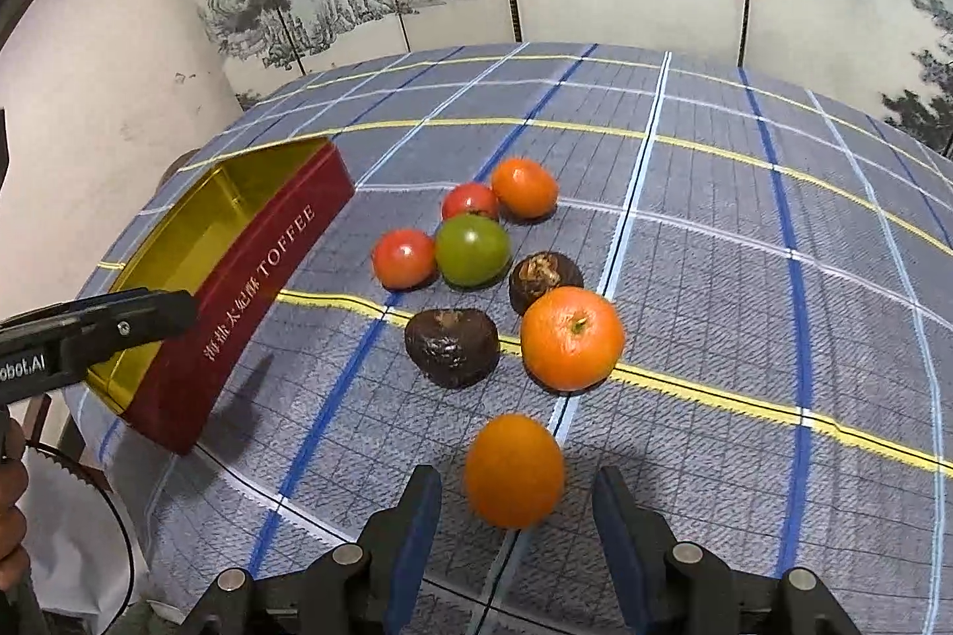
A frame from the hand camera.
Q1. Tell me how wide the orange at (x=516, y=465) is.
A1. Close to 0.032m.

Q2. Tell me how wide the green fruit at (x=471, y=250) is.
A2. Close to 0.036m.

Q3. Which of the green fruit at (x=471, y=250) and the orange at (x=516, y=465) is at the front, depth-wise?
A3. The orange, by the look of it.

